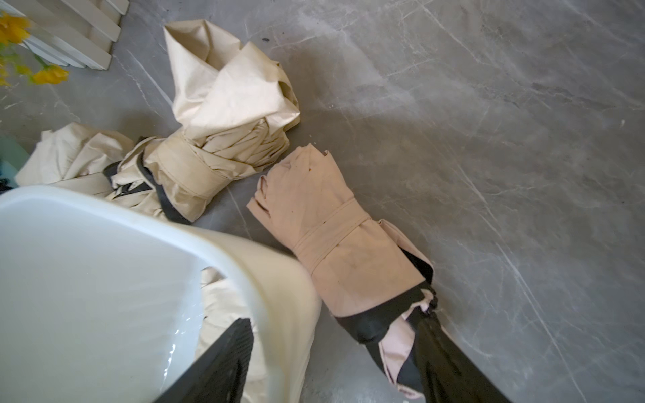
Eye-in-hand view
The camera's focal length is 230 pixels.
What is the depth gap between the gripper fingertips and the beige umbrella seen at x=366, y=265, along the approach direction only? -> 0.055 meters
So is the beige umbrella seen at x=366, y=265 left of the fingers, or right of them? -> right
